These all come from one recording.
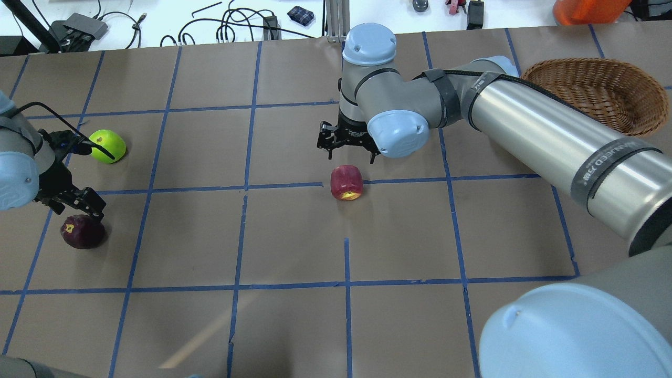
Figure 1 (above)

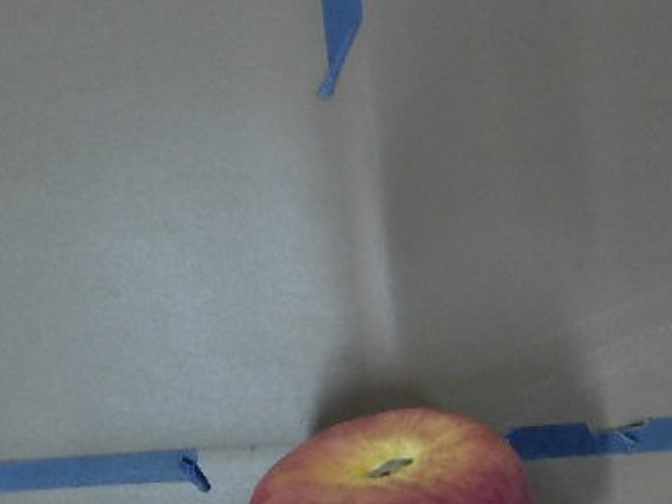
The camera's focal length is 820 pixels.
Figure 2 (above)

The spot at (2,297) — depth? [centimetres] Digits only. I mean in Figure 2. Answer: 23.5
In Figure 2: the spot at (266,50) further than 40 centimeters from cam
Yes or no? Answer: no
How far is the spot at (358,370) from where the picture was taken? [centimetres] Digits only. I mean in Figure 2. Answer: 22.6
